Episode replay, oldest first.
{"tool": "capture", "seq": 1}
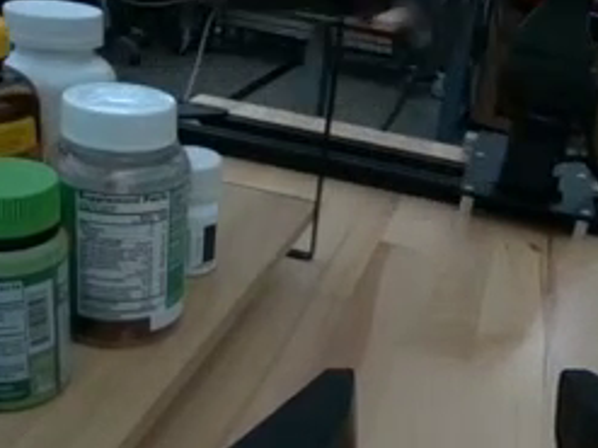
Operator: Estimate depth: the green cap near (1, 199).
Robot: 31.2 cm
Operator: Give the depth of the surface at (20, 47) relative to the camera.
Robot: 46.1 cm
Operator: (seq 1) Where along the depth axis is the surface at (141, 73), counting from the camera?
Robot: 370.9 cm
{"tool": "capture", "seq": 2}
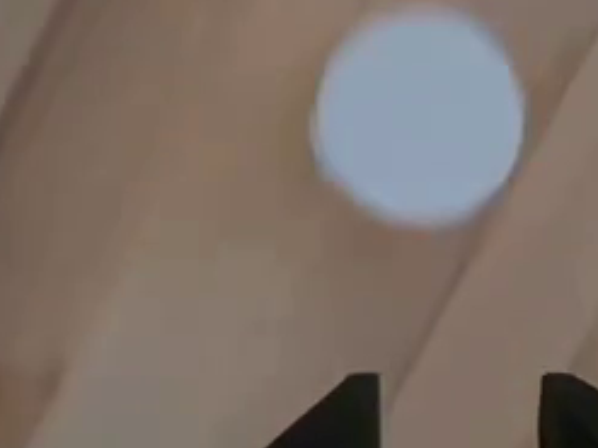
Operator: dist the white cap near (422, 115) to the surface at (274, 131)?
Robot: 7.2 cm
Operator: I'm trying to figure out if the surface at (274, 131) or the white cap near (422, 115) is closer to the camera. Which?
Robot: the white cap near (422, 115)
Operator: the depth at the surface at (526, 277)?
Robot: 25.0 cm
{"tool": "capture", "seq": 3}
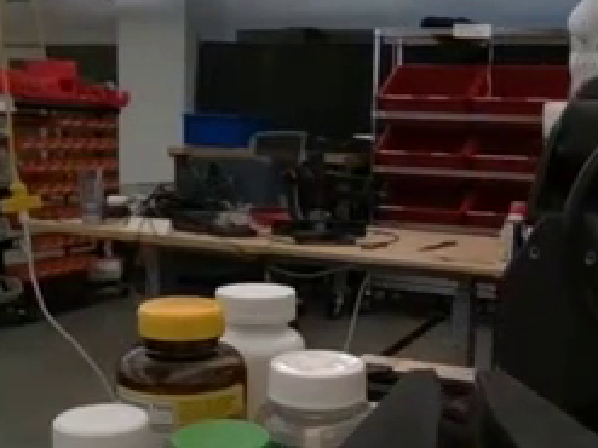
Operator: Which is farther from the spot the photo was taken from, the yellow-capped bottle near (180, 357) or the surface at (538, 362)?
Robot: the yellow-capped bottle near (180, 357)
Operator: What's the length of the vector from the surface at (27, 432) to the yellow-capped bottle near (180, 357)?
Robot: 282.5 cm
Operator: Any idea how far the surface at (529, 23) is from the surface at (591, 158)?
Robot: 511.4 cm
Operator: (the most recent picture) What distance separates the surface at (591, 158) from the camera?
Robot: 36.5 cm
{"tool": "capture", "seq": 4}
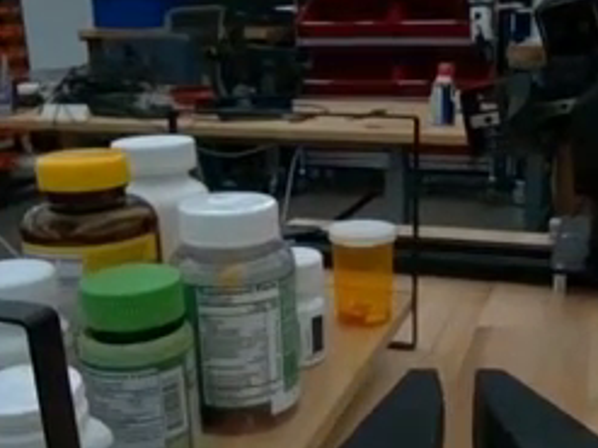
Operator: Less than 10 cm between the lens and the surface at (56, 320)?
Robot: no
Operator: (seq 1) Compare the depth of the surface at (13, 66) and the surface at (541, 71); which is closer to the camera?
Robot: the surface at (13, 66)
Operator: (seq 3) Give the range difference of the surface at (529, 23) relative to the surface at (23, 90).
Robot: 68.9 cm
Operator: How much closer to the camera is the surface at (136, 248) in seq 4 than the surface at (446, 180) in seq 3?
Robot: 365.3 cm
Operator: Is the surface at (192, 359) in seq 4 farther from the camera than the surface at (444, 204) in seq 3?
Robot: no
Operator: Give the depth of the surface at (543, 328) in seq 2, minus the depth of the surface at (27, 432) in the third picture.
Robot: -276.1 cm
